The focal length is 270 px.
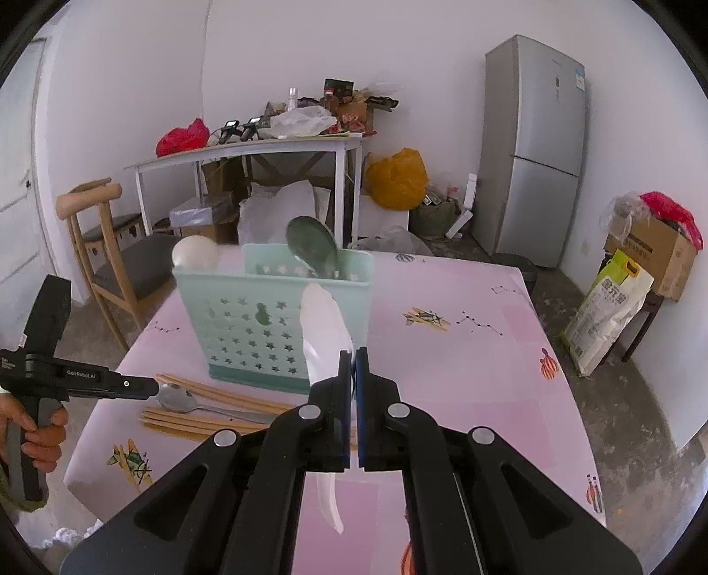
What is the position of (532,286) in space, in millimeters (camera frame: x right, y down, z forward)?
(985, -31, 1238)

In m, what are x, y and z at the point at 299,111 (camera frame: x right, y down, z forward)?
(-0.202, -0.712, 0.889)

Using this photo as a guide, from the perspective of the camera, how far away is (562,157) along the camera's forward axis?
3.900 feet

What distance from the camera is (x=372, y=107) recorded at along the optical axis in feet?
5.346

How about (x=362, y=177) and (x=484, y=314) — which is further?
(x=362, y=177)

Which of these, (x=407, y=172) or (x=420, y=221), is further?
(x=420, y=221)

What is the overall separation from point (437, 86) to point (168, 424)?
91.32 inches

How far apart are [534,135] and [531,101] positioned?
227mm

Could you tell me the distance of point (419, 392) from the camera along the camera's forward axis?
0.280 m

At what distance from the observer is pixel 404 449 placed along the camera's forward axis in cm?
6.5

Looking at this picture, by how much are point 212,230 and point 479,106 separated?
2066 millimetres

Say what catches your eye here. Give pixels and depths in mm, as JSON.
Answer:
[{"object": "caddy", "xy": [275, 318], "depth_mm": 225}, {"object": "white spoon", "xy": [325, 332], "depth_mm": 132}]

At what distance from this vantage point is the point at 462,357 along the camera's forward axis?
0.324 meters

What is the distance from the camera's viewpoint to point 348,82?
56.08 inches

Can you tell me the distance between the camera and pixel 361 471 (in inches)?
7.97

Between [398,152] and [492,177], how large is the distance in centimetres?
68.9

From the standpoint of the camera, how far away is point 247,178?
196.4cm
